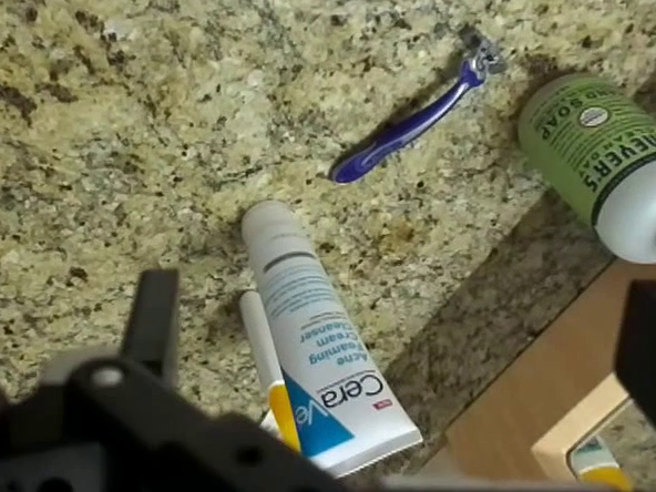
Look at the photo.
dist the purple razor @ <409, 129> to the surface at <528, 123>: 3.2 inches
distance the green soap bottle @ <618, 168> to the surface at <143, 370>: 15.4 inches
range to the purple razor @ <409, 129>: 19.6 inches
